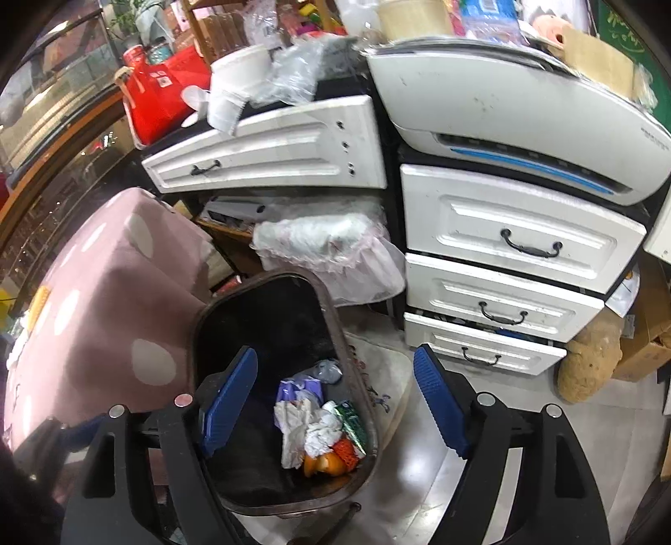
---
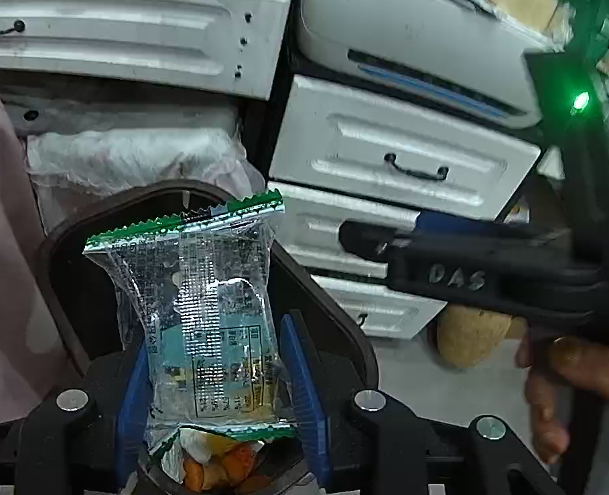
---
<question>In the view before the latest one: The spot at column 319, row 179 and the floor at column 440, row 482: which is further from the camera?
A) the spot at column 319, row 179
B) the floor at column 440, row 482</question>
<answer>B</answer>
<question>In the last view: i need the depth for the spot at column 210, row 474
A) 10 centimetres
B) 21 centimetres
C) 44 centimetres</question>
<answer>C</answer>
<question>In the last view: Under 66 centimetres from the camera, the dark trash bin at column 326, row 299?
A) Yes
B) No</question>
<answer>A</answer>
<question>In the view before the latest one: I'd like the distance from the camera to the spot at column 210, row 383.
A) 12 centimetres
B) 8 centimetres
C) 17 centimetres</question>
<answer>B</answer>
